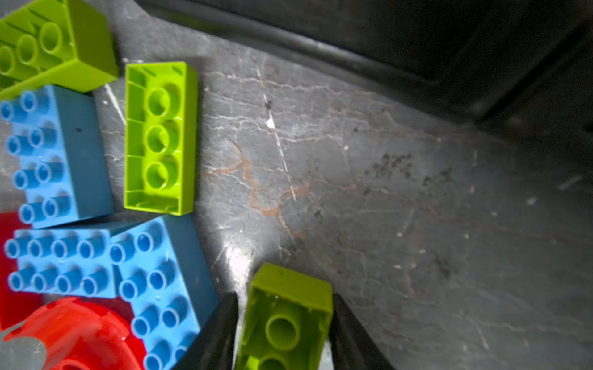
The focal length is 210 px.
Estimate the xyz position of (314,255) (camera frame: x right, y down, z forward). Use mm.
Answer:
(14, 31, 97)

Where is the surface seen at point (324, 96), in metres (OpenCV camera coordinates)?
(0.018, -0.037, 0.092)

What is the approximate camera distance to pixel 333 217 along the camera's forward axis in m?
0.094

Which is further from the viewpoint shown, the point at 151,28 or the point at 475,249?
the point at 151,28

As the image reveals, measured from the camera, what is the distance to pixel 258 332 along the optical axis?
83 mm

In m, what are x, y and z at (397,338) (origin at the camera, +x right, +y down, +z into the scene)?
(0.050, 0.064, 0.092)

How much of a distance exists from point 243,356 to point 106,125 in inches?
5.24

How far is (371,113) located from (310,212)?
4.9 centimetres

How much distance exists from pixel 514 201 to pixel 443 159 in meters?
0.029

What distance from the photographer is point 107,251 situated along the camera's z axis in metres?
0.099

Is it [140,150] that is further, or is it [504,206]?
[140,150]

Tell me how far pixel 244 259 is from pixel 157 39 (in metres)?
0.116

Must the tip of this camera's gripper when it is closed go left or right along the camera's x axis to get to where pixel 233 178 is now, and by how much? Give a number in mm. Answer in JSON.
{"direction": "left", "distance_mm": 24}

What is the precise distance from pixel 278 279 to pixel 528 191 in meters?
0.102

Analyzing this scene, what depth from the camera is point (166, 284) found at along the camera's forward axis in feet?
0.288

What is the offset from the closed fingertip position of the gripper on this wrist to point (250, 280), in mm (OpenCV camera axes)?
(-16, -5, 10)

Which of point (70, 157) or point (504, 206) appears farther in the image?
point (70, 157)

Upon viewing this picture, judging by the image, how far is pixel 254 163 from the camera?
0.331 feet

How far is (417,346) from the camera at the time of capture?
9.0 cm

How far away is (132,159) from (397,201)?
124 millimetres

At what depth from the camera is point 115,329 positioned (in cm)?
10.9

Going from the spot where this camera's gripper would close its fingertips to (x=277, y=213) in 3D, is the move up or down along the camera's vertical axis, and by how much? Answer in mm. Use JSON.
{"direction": "up", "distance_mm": 37}

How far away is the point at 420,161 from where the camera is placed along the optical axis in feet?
0.282

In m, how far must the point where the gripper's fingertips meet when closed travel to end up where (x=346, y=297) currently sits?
0.029

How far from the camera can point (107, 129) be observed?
11.8 cm
